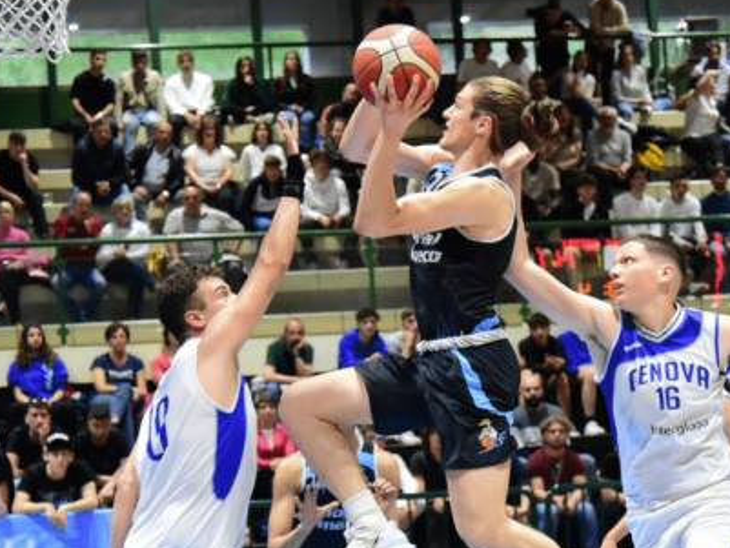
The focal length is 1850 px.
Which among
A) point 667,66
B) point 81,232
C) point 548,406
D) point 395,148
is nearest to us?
point 395,148

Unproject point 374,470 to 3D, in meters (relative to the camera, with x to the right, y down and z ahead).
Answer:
(0.05, 1.13, 10.57)

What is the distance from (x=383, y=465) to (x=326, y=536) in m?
0.67

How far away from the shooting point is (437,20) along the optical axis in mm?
28425

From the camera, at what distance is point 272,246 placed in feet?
22.6

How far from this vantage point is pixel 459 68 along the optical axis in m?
25.1

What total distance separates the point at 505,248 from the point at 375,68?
1170 millimetres

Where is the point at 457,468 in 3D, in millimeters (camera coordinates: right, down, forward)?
(382, 802, 7589)

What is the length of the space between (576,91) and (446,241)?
15526mm

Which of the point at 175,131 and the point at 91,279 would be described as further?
the point at 175,131

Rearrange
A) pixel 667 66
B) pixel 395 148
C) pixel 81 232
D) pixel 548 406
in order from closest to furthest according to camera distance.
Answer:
1. pixel 395 148
2. pixel 548 406
3. pixel 81 232
4. pixel 667 66

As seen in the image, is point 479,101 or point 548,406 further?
point 548,406

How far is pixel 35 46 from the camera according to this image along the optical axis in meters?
14.3

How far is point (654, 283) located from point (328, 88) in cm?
1775

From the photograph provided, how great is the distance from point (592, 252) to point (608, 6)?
822cm

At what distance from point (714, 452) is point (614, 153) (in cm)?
1436

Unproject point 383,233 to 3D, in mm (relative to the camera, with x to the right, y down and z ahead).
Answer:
(69, -151, 6975)

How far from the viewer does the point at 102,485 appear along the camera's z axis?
46.1 ft

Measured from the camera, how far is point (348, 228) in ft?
61.3

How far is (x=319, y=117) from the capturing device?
77.0 ft

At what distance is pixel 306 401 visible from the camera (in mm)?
7516

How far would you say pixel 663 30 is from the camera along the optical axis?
27853 mm

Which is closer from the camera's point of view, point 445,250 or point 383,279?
point 445,250
